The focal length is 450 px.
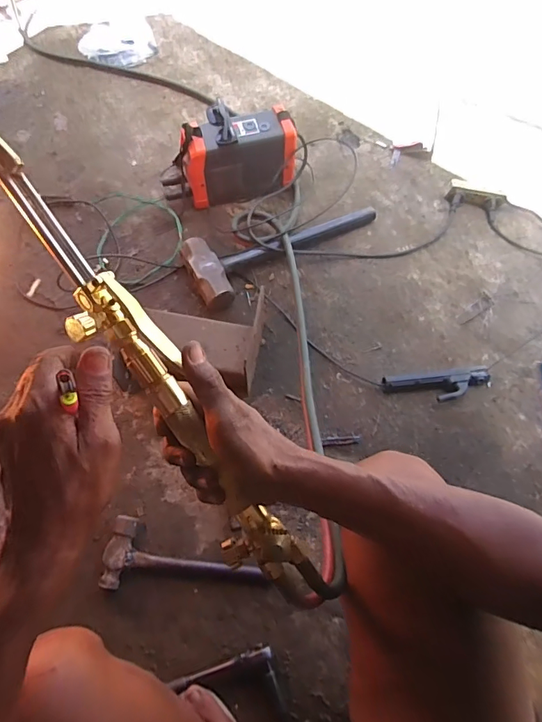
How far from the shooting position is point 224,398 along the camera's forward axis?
13.26 inches

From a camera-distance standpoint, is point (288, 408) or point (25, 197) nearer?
point (25, 197)

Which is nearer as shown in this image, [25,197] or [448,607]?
[25,197]

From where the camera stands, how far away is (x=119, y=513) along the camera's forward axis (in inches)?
28.90

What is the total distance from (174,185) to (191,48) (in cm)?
57.6

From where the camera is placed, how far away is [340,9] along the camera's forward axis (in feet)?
6.698

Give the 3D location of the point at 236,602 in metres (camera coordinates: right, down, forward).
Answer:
(-0.052, 0.355, 0.674)

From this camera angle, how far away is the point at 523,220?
102.9cm

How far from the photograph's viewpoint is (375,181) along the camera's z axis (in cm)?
107.3

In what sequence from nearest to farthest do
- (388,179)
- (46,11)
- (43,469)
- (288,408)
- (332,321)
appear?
(43,469), (288,408), (332,321), (388,179), (46,11)

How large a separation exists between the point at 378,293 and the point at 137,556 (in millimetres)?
653

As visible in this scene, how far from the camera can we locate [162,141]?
3.675ft

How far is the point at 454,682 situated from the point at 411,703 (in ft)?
0.135

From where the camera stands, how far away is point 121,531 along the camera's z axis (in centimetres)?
69.6

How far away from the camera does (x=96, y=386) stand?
0.988 feet

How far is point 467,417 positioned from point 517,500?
5.79 inches

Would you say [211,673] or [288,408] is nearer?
[211,673]

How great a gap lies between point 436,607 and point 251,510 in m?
0.170

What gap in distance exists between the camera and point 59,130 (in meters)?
1.134

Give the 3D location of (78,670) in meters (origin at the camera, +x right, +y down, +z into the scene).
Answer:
(-0.153, 0.244, 0.358)

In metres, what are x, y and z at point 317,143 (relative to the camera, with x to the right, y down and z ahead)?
(0.118, -0.564, 1.140)

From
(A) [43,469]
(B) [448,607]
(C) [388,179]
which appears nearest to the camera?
(A) [43,469]

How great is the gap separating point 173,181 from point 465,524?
3.182 feet
